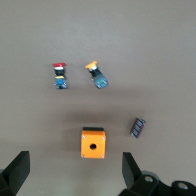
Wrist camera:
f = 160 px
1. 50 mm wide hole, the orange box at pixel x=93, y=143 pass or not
No
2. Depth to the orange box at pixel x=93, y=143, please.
0.488 m
